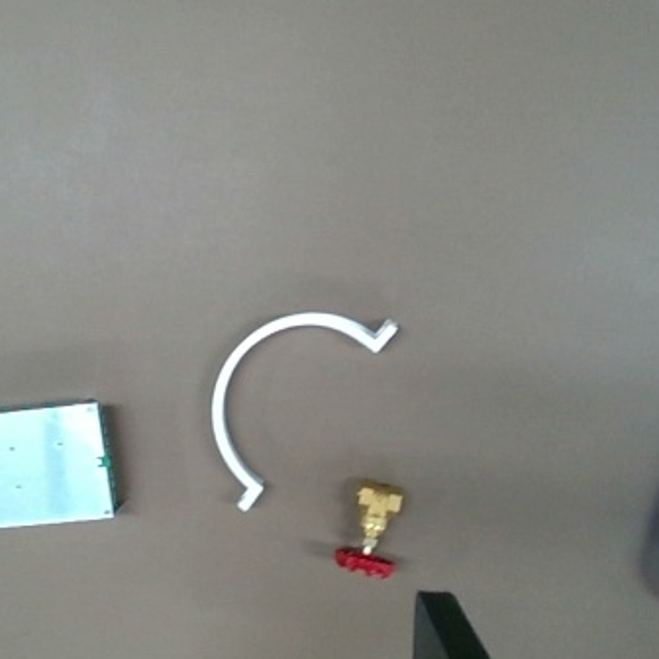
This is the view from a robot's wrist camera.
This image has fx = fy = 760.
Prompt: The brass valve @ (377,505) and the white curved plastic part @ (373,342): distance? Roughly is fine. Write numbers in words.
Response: one hundred thirty-four millimetres

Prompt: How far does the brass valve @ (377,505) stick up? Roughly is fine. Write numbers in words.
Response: thirty-two millimetres

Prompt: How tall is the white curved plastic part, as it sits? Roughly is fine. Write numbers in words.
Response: twenty-two millimetres

